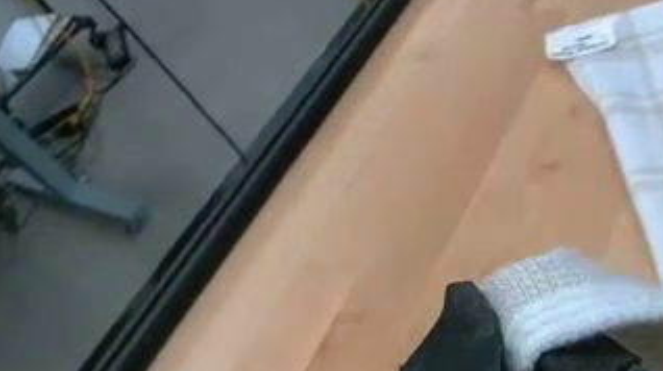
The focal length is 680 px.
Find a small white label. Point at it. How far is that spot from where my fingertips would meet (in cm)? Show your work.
Where the fingertips would meet: pixel (493, 326), depth ~ 11.0 cm
Small white label: pixel (586, 38), depth ~ 50.3 cm
Ahead = object depth - fingertip depth = 50.3 - 11.0 = 39.3 cm
Right of the fingertips ~ 10.6 cm
Down from the fingertips ~ -14.5 cm
Straight-line distance = sqrt(ahead**2 + right**2 + down**2) = sqrt(39.3**2 + 10.6**2 + (-14.5)**2) = 43.2 cm
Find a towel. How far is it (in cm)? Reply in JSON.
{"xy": [561, 288], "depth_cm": 9.9}
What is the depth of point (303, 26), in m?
2.549
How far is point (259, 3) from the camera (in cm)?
279.1
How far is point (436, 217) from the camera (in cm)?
43.8
